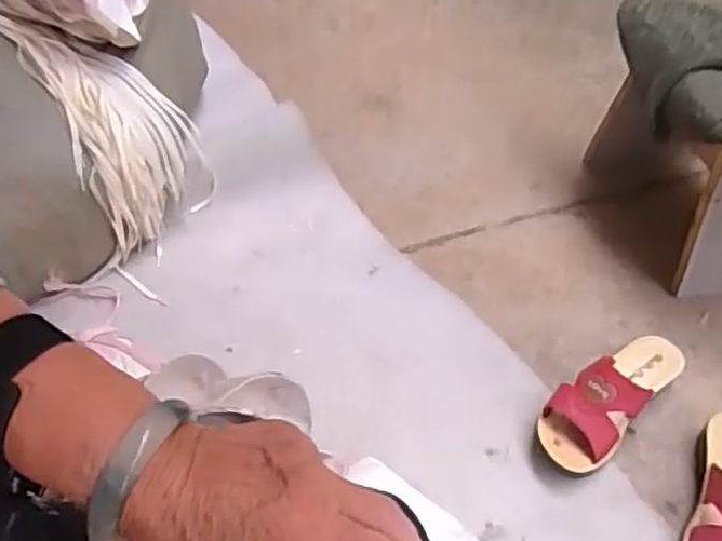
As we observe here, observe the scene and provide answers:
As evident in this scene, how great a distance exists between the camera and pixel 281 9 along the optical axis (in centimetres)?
154.8

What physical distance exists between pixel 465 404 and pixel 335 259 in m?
0.275

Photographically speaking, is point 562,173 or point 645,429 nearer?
point 645,429

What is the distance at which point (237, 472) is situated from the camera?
10.82 inches

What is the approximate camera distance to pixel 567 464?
2.680 ft

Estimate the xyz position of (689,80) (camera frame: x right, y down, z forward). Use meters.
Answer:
(0.386, -0.224, 0.947)

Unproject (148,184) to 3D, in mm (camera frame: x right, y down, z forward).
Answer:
(-287, -115, 967)

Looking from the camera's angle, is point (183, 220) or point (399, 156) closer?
point (183, 220)

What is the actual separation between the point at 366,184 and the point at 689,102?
0.457 meters

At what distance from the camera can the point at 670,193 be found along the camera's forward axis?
1.141 metres

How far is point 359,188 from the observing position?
118.0 cm

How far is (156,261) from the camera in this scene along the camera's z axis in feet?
3.322

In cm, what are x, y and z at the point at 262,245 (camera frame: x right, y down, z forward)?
(-14.3, -3.4, 103.1)

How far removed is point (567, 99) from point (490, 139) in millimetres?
180

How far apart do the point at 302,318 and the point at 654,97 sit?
1.698 feet

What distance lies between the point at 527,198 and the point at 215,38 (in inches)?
26.53

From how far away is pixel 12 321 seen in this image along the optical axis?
11.27 inches

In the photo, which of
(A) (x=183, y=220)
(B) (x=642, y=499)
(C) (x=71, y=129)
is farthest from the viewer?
(A) (x=183, y=220)

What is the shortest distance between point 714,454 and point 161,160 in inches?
29.68

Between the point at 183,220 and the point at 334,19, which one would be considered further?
the point at 334,19

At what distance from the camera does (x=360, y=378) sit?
33.75 inches

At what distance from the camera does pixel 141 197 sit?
97.1cm

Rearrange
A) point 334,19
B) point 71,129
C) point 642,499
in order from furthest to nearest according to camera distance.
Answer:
point 334,19, point 71,129, point 642,499
